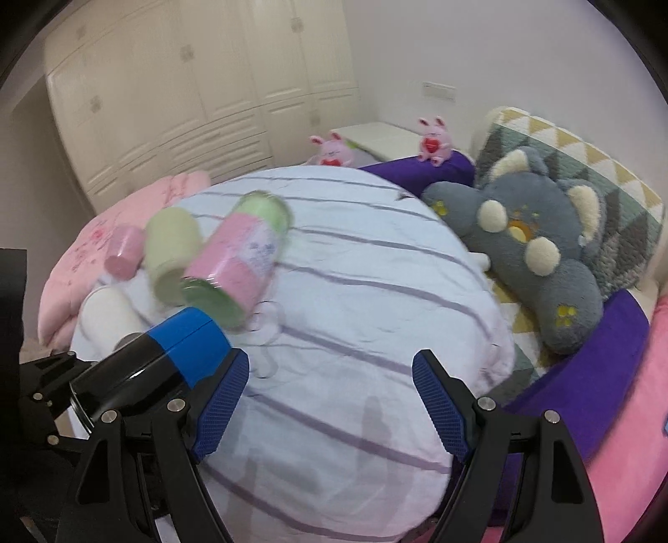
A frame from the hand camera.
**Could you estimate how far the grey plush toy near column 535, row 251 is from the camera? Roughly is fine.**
It's roughly 45 centimeters from the lens.

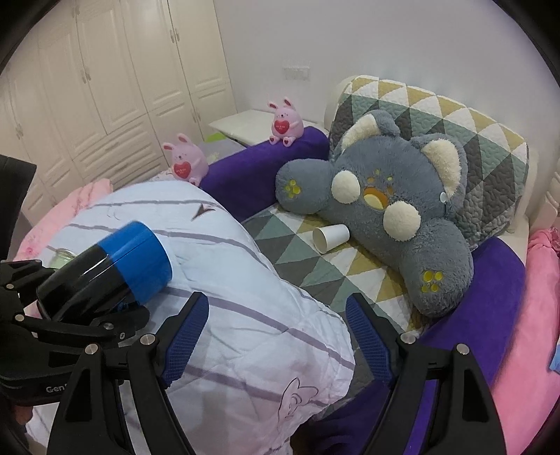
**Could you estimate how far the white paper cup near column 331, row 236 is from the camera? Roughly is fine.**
It's roughly 56 centimeters from the lens.

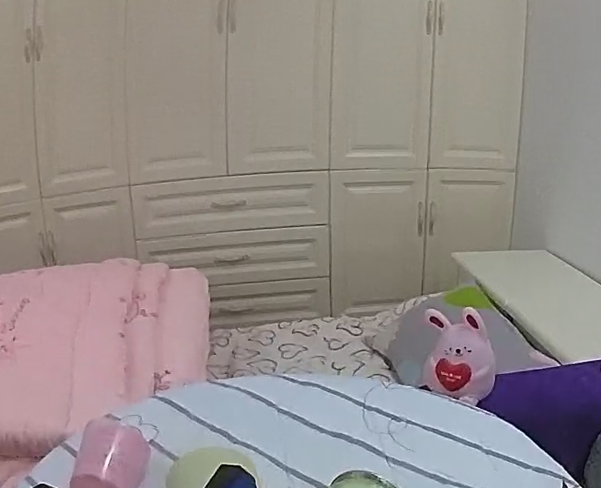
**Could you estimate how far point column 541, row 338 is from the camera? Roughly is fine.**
It's roughly 122 centimeters from the lens.

